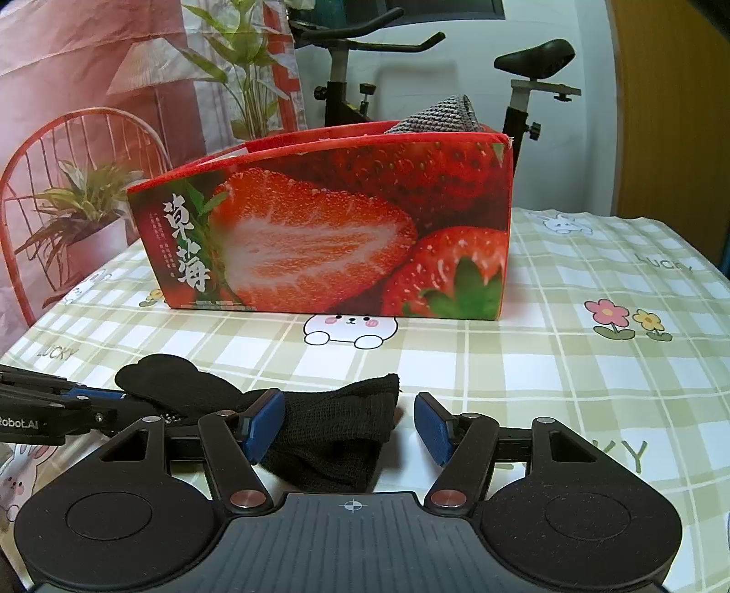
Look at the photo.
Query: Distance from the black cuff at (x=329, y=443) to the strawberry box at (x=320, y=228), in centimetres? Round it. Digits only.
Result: 14
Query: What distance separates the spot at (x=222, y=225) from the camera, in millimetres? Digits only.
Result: 235
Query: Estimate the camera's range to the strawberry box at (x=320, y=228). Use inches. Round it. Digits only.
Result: 9
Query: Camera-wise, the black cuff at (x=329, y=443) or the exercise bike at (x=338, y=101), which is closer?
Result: black cuff
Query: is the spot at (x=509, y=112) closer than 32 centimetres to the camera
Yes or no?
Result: No.
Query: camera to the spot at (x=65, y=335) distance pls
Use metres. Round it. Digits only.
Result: 0.31
